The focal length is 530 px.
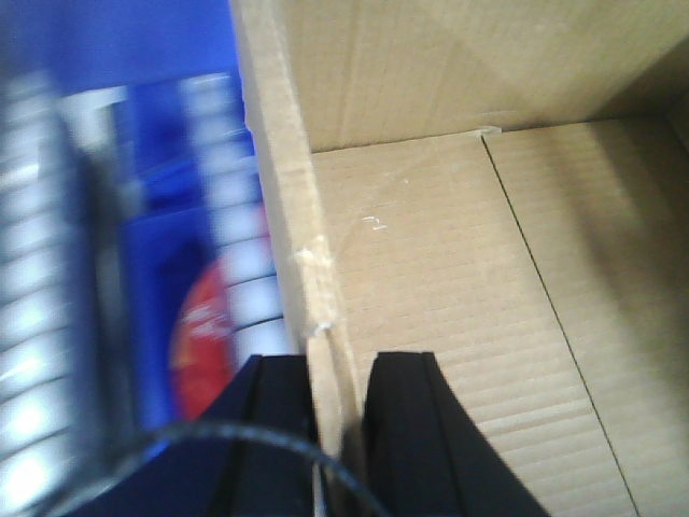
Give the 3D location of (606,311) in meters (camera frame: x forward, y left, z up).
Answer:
(0.315, -0.162, -0.045)

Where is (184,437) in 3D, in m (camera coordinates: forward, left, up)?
(0.075, 0.021, -0.028)

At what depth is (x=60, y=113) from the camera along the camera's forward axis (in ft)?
1.474

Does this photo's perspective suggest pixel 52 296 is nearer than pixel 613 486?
No

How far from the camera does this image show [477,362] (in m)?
0.294

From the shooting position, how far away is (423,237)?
319 millimetres

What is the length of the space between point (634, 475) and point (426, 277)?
0.151 m

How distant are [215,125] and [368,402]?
40.4 centimetres

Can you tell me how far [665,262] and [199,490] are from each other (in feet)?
1.173

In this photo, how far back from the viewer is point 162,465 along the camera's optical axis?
70 millimetres

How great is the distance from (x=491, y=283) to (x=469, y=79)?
11.9 centimetres

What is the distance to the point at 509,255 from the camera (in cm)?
32.3

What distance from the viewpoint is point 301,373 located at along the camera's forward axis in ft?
0.321

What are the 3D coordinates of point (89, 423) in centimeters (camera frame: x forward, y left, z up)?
(33.7, 15.2, -11.9)

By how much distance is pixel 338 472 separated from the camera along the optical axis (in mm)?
89

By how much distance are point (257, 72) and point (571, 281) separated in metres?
0.260

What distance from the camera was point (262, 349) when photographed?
0.362 meters

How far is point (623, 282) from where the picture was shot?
32.5 centimetres

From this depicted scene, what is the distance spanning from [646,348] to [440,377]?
0.271m

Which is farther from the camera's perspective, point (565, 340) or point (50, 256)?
point (50, 256)
